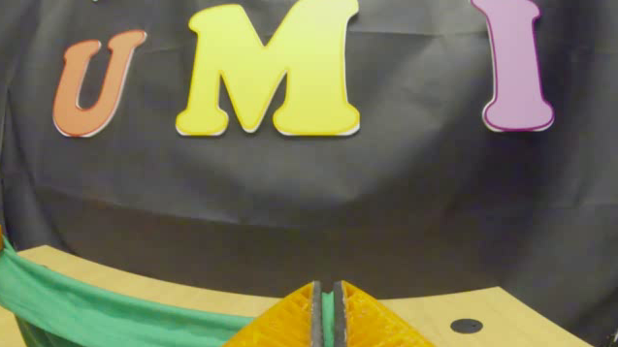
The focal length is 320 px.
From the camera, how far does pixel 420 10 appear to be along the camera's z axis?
48.2cm

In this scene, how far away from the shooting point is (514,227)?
481 mm

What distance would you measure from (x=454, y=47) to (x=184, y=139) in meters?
0.523

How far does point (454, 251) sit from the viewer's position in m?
0.510

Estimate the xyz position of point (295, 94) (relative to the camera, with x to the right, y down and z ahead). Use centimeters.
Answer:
(-2.4, -15.2, 51.5)

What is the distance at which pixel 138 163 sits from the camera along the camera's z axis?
1.830ft

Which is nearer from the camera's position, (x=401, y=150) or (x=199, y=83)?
(x=401, y=150)

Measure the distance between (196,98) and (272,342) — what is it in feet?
1.792

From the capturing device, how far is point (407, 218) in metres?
0.499

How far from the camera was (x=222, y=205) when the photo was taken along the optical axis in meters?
0.530

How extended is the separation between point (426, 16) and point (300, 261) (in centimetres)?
55.8

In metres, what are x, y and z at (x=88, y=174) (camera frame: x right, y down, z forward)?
(-0.497, 0.016, 0.573)

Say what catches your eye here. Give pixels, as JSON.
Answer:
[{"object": "shirt", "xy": [98, 333]}]

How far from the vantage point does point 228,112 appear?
536 millimetres

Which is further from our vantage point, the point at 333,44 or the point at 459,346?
the point at 333,44

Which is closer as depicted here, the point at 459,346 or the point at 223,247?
the point at 459,346

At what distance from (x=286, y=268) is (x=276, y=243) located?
60mm

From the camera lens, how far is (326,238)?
0.520 metres
